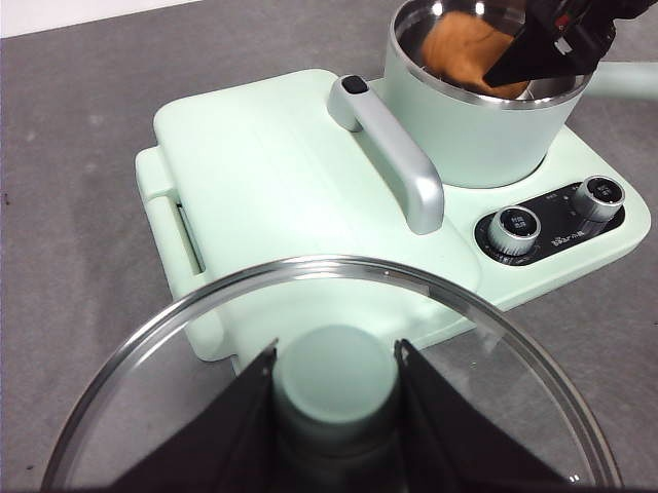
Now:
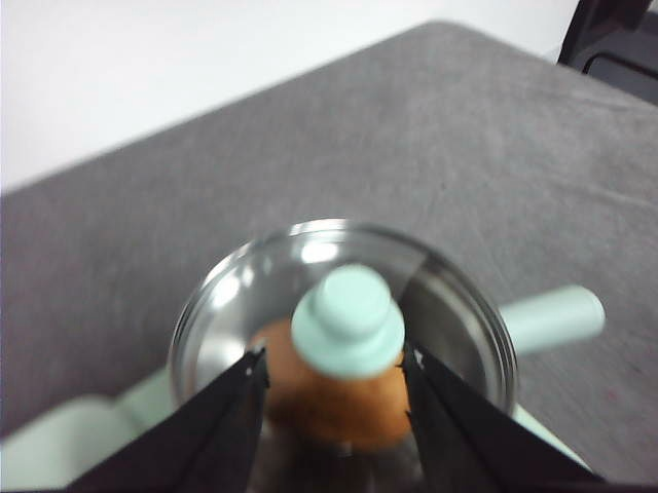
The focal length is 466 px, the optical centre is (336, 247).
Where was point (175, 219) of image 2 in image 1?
[360, 29]
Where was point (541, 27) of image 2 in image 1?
out of view
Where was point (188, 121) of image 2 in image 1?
out of view
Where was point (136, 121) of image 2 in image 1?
out of view
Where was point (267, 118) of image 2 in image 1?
out of view
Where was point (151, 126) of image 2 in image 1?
out of view
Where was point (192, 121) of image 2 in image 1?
out of view
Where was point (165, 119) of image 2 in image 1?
out of view
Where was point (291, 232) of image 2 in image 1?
out of view
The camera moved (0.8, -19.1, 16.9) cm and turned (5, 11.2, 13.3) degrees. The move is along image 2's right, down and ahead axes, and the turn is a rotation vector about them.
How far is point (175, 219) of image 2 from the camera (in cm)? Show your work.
In image 1: (360, 29)
Lens distortion: small
Corrected for the turn = (360, 29) rotated by (-5, -11.2, -13.3) degrees = (224, 84)
Parallax in y = 84 − 219 = -135 px
Pixels from centre = 84 − 247 = -163 px
Depth = (focal length × move down − pixels from centre × move ahead) / parallax = (466 × (-19.1) − (-163) × 16.9) / (-135) = (-8900.6 − (-2754.7)) / (-135) = -6145.9 / (-135) = 45.5 cm
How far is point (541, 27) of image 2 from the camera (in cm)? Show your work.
In image 1: out of view, so can't triangulate
Estimated depth ≈ 112.7 cm
